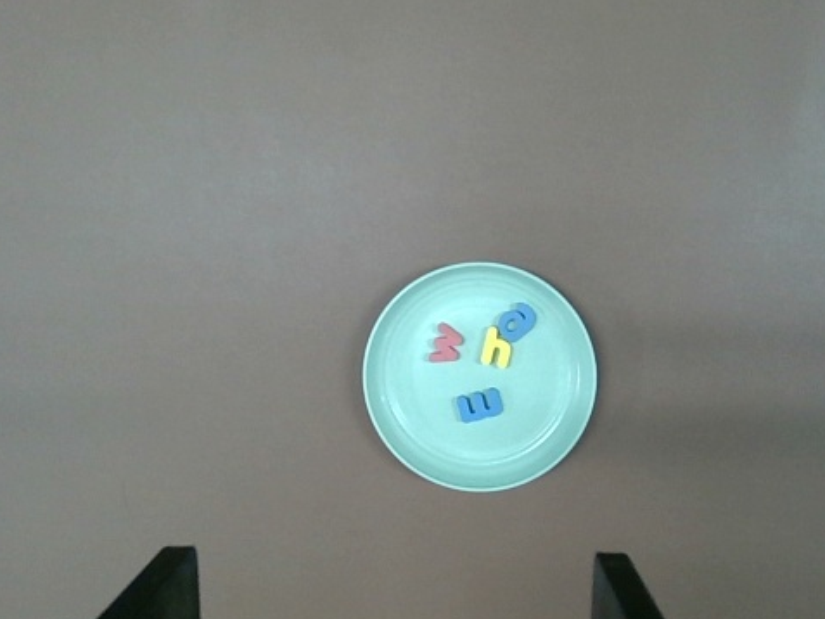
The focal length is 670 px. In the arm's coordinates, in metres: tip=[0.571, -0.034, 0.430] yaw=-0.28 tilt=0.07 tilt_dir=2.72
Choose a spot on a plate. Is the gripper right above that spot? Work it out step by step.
Plate: pixel (478, 372)
Spot straight below the gripper: (462, 363)
Offset right in the image ~ 0.014 m
Offset up in the image ~ -0.008 m
Image right, in the arm's axes = (cos(yaw), sin(yaw)) = (cos(-0.28), sin(-0.28)) = (0.961, -0.276)
Image up, in the arm's axes = (-sin(yaw), cos(yaw)) = (0.276, 0.961)
Move = offset right * image right + offset up * image up = 0.014 * (0.961, -0.276) + (-0.008) * (0.276, 0.961) = (0.011, -0.012) m
Goal = tip + move = (0.571, -0.034) + (0.011, -0.012) = (0.582, -0.046) m
Length of the move = sqrt(0.011**2 + (-0.012)**2) = 0.016 m
Lined up (within 0.02 m)? 0.016 < 0.02, so yes
